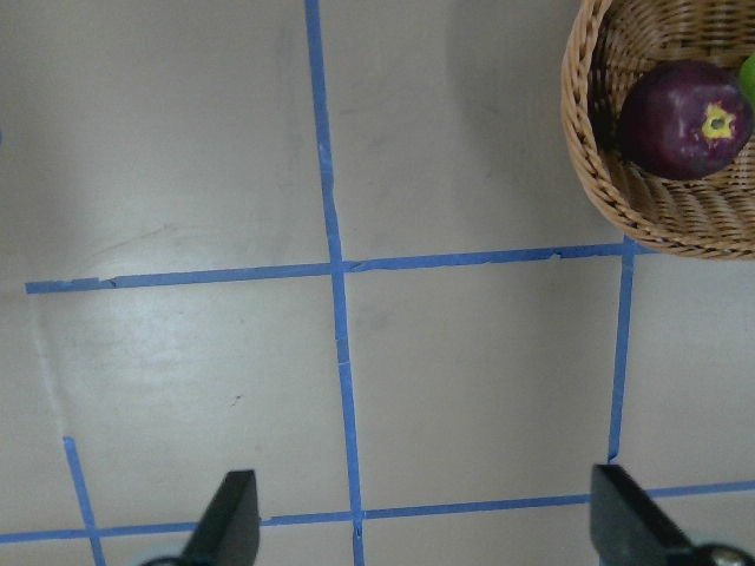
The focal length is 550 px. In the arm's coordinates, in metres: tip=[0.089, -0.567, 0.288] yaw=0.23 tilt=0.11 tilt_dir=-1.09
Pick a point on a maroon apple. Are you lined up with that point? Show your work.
Maroon apple: at (684, 118)
Going straight down, the gripper lands at: (385, 278)
Error right in the image ~ 0.180 m
Error up in the image ~ 0.113 m
Image right, in the arm's axes = (cos(yaw), sin(yaw)) = (cos(0.23), sin(0.23)) = (0.974, 0.228)
Image up, in the arm's axes = (-sin(yaw), cos(yaw)) = (-0.228, 0.974)
Move = error right * image right + error up * image up = 0.180 * (0.974, 0.228) + 0.113 * (-0.228, 0.974) = (0.150, 0.151) m
Goal = tip + move = (0.089, -0.567) + (0.150, 0.151) = (0.239, -0.416) m
Length of the move = sqrt(0.150**2 + 0.151**2) = 0.213 m
Lined up (within 0.02 m)? 0.213 >= 0.02, so no
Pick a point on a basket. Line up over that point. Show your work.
Basket: at (590, 178)
Going straight down, the gripper lands at: (385, 278)
Error right in the image ~ 0.132 m
Error up in the image ~ 0.078 m
Image right, in the arm's axes = (cos(yaw), sin(yaw)) = (cos(0.23), sin(0.23)) = (0.974, 0.228)
Image up, in the arm's axes = (-sin(yaw), cos(yaw)) = (-0.228, 0.974)
Move = error right * image right + error up * image up = 0.132 * (0.974, 0.228) + 0.078 * (-0.228, 0.974) = (0.111, 0.106) m
Goal = tip + move = (0.089, -0.567) + (0.111, 0.106) = (0.200, -0.461) m
Length of the move = sqrt(0.111**2 + 0.106**2) = 0.153 m
Lined up to begin with (within 0.02 m)? 0.153 >= 0.02, so no
